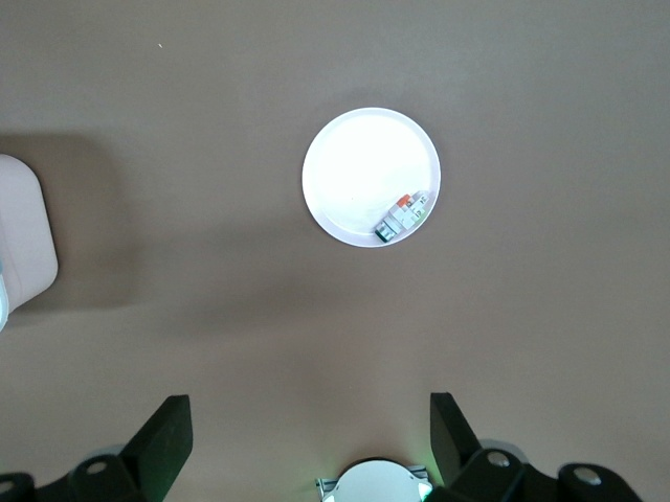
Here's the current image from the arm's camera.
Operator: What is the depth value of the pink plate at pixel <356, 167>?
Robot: Around 55 cm.
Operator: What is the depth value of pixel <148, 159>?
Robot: Around 55 cm.
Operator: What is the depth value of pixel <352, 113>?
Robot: Around 52 cm.
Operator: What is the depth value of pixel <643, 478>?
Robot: Around 68 cm.
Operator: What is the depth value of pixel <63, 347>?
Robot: Around 62 cm.
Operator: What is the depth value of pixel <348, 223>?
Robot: Around 57 cm.
